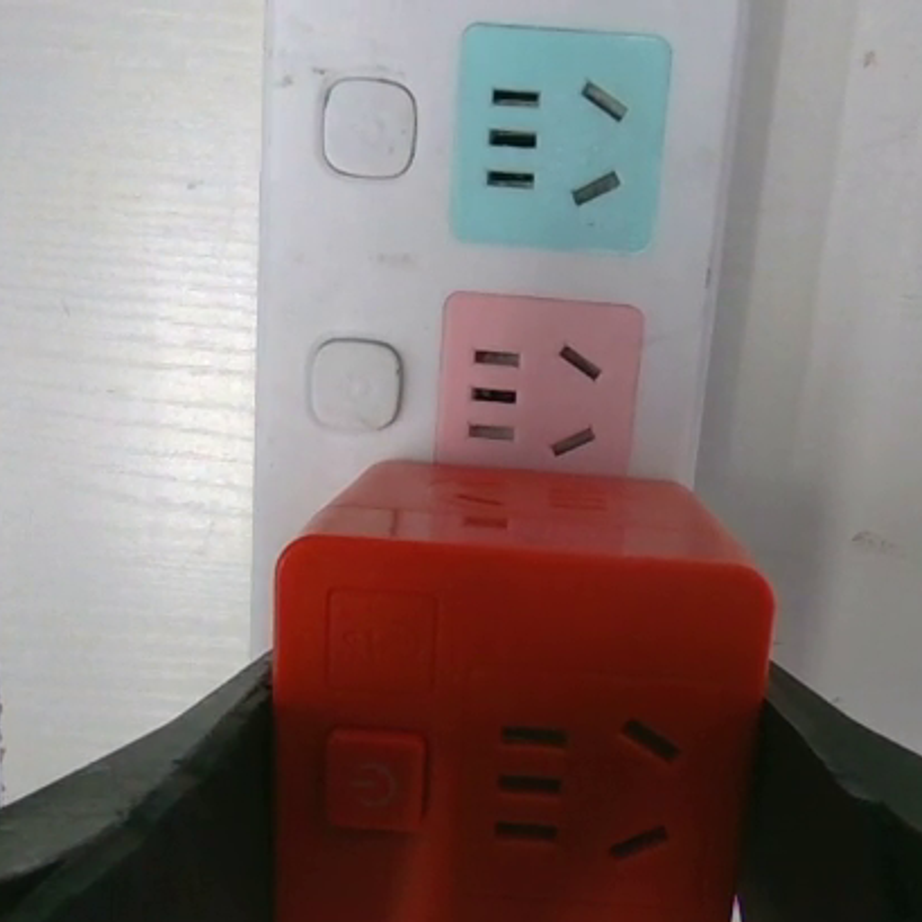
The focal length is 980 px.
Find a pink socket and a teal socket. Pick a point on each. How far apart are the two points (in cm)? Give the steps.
Pink socket: pixel (539, 384), depth ≈ 16.6 cm
Teal socket: pixel (569, 136), depth ≈ 15.8 cm
Difference in the image plane ≈ 3.9 cm
Depth difference = 16.6 - 15.8 = 0.8 cm
Straight-line distance = √(difference in the image plane² + depth difference²) = √(3.9² + 0.8²) = 4.0 cm
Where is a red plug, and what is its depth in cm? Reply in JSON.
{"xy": [521, 731], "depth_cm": 11.4}
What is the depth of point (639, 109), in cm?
15.7
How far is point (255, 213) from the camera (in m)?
0.189
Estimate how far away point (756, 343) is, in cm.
19.2
